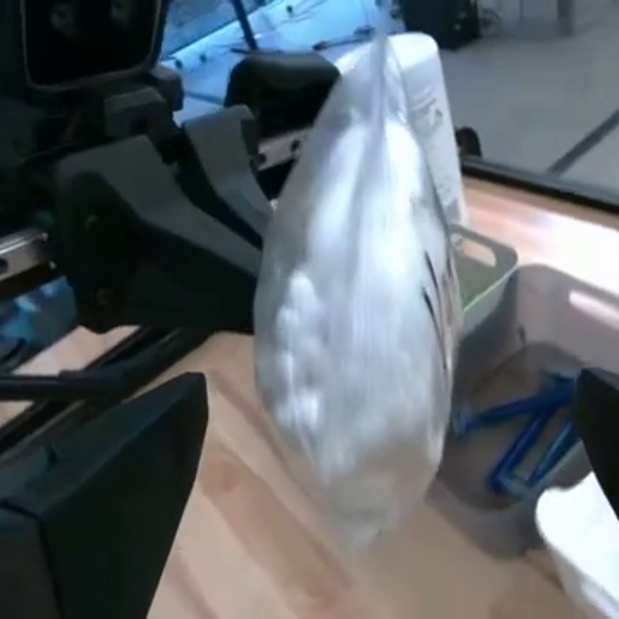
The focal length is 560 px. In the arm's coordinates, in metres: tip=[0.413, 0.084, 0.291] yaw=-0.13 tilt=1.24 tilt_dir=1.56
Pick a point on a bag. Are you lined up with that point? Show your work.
Bag: pixel (356, 298)
Where the gripper would land, going straight down: (404, 403)
Error right in the picture ~ -0.003 m
Error up in the picture ~ 0.012 m
Picture right, in the arm's axes = (cos(yaw), sin(yaw)) = (cos(-0.13), sin(-0.13)) = (0.992, -0.130)
Picture up, in the arm's axes = (-sin(yaw), cos(yaw)) = (0.130, 0.992)
Move = error right * picture right + error up * picture up = -0.003 * (0.992, -0.130) + 0.012 * (0.130, 0.992) = (-0.001, 0.012) m
New position = tip + move = (0.413, 0.084) + (-0.001, 0.012) = (0.412, 0.096) m
Length of the move = sqrt((-0.001)**2 + 0.012**2) = 0.012 m
Lined up (within 0.02 m)? 0.012 < 0.02, so yes
